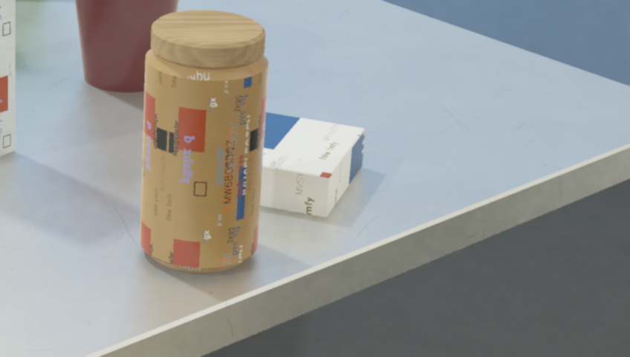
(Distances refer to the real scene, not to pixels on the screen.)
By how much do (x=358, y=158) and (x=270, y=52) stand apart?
25.0 cm

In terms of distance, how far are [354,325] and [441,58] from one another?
1.576 meters

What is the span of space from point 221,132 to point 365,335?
6.432 ft

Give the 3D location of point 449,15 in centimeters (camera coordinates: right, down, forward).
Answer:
(28.5, -34.5, 364.1)

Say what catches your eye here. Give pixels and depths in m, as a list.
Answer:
- jar (203, 140): 0.977 m

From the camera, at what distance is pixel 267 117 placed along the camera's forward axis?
1.176 metres

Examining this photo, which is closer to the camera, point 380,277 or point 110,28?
point 380,277

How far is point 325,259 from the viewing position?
1044mm

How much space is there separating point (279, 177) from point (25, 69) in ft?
1.000

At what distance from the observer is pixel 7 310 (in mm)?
957

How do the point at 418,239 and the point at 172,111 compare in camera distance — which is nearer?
the point at 172,111

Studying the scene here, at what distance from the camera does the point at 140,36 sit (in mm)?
1263

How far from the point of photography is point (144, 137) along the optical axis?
1.003 metres

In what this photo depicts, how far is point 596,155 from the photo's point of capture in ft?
4.040

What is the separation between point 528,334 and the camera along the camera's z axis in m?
2.956

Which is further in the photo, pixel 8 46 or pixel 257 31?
pixel 8 46

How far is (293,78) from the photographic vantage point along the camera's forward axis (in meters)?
1.337

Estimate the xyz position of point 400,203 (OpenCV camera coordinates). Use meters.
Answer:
(0.056, 0.016, 1.130)
